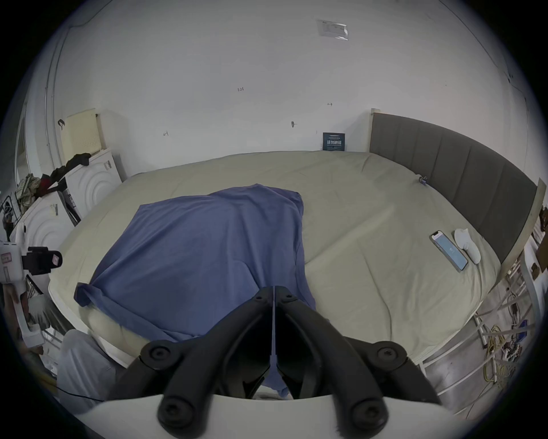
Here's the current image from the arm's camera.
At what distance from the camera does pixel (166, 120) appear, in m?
Roughly 0.907 m
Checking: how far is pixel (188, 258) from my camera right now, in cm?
Roughly 31.8 cm
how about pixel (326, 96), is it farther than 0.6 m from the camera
Yes
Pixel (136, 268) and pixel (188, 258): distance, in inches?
Roughly 5.8 in
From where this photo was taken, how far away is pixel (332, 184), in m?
Roughly 0.556 m
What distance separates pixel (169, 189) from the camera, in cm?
Roughly 65.1 cm
